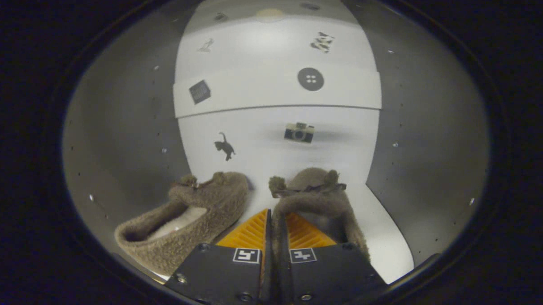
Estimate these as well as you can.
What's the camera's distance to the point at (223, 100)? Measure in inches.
7.4
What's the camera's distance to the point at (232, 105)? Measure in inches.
7.4
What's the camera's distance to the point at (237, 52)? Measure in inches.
6.1
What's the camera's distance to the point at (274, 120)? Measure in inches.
7.5
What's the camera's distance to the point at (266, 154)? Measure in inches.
8.4
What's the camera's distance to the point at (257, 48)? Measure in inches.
5.9
